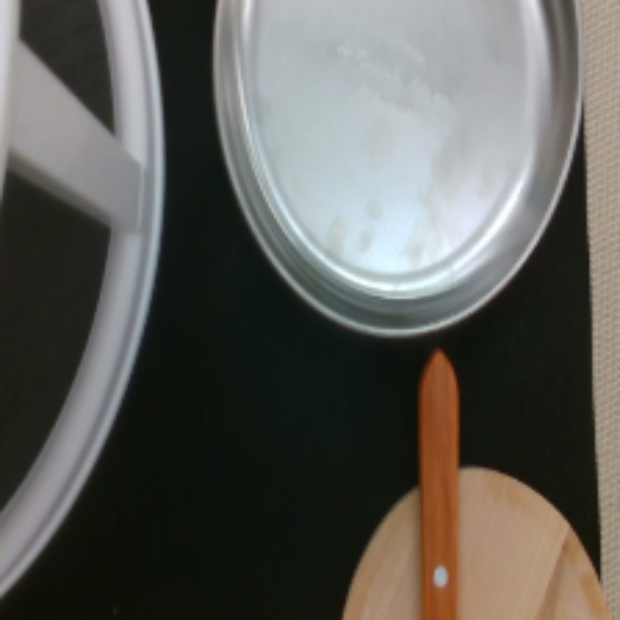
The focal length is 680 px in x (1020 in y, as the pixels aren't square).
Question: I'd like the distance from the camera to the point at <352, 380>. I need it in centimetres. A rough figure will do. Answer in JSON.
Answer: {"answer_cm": 32}

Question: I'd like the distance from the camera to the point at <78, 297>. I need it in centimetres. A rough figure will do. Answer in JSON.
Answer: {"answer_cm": 31}

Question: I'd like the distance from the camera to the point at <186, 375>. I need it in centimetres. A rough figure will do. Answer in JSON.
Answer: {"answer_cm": 32}

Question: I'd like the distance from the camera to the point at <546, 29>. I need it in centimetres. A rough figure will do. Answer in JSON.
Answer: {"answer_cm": 32}

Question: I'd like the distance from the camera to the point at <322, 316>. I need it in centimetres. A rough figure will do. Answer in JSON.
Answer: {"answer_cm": 32}

